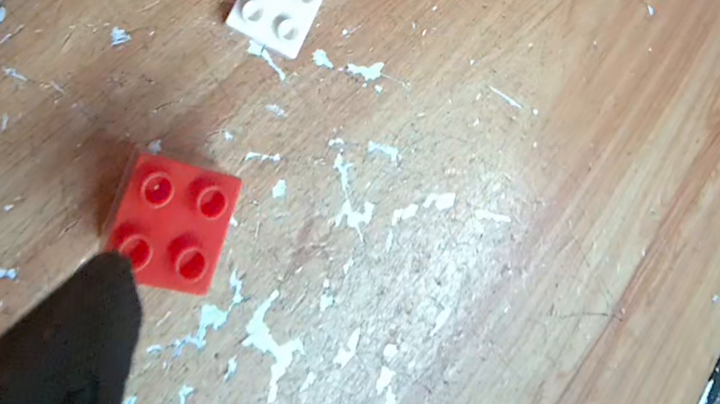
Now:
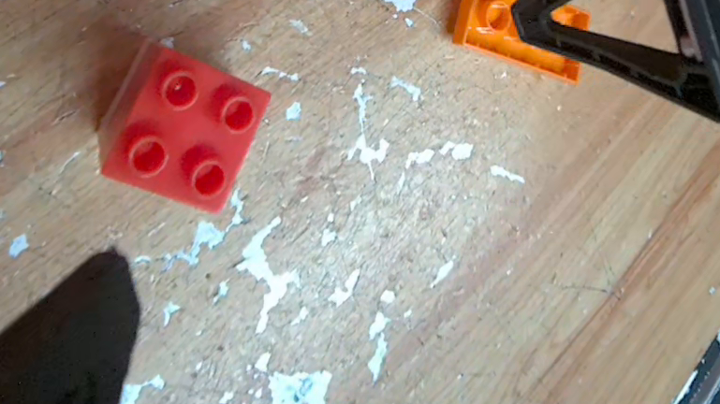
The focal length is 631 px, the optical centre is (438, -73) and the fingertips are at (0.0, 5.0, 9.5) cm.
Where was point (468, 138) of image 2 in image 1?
[450, 188]
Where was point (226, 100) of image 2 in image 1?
[200, 191]
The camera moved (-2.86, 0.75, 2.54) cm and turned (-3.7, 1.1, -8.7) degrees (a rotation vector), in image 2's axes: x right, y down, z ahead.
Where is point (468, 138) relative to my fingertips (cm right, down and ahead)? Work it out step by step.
Same point in image 1: (450, 188)
Lens distortion: small
Without the rotation = (450, 188) rotated by (3.7, -1.1, 8.7) degrees = (402, 140)
Shift in x = 402 - 468 = -66 px
Pixels from centre = 402 - 438 = -36 px
Depth = (focal length * move right - pixels from centre * move ahead) / shift = (631 * (-2.86) - (-36) * 2.54) / (-66) = (-1804.66 - (-91.44)) / (-66) = -1713.22 / (-66) = 26.0 cm
Right of the camera ~ 1.2 cm
Down from the camera ~ 8.2 cm
Offset = (right, down, depth) - fingertips = (1.2, 8.2, 26.0) - (0.0, 5.0, 9.5) = (1.2, 3.2, 16.5) cm
Would the fingertips close on that exact spot? no
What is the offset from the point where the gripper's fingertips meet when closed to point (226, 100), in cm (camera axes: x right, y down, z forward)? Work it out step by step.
Same point in image 1: (200, 191)
Lens distortion: small
Without the rotation = (200, 191) rotated by (3.7, -1.1, 8.7) degrees = (158, 107)
Shift in x = 158 - 226 = -68 px
Pixels from centre = 158 - 438 = -280 px
Depth = (focal length * move right - pixels from centre * move ahead) / shift = (631 * (-2.86) - (-280) * 2.54) / (-68) = (-1804.66 - (-711.2)) / (-68) = -1093.46 / (-68) = 16.1 cm
Right of the camera ~ -5.4 cm
Down from the camera ~ 4.1 cm
Offset = (right, down, depth) - fingertips = (-5.4, 4.1, 16.1) - (0.0, 5.0, 9.5) = (-5.4, -0.9, 6.6) cm
Would the fingertips close on that exact spot? no
